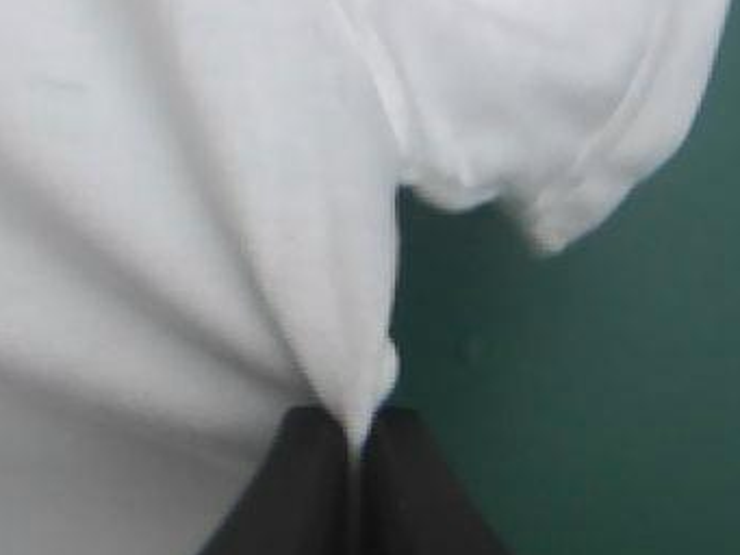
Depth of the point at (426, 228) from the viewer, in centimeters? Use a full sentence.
Relative to the camera, the point at (426, 228) sits at a depth of 24.1 centimeters.
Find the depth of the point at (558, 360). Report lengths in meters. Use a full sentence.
The z-distance from the camera to the point at (558, 360) is 0.246 meters.
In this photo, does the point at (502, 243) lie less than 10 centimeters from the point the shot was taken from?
No.
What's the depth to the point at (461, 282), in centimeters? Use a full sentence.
Along the camera's viewing axis, the point at (461, 282) is 24.3 centimeters out.
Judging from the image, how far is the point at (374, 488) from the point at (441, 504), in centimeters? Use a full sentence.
The actual distance between the point at (374, 488) and the point at (441, 504) is close to 0.7 centimeters.
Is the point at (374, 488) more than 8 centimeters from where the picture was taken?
Yes.
